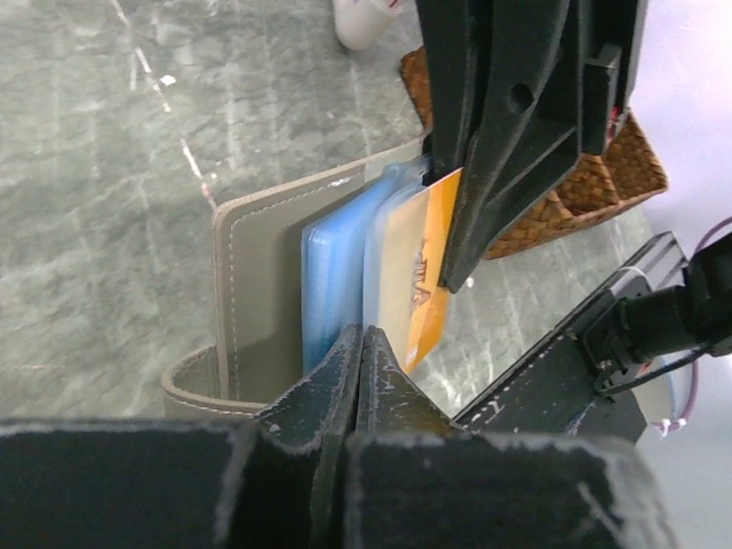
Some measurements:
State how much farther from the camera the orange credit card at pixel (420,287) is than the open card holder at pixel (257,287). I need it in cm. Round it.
Approximately 5 centimetres
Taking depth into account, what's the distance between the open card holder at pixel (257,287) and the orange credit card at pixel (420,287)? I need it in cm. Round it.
Approximately 7 centimetres
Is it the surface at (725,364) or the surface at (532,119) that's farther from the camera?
The surface at (725,364)
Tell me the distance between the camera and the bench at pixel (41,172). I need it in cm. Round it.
Approximately 22 centimetres
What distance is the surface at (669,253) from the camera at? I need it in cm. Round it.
Approximately 67 centimetres
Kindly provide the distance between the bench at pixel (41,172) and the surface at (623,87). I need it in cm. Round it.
Approximately 25 centimetres
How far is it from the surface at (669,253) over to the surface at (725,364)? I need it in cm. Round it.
Approximately 17 centimetres
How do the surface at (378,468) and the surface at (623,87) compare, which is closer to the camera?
The surface at (378,468)
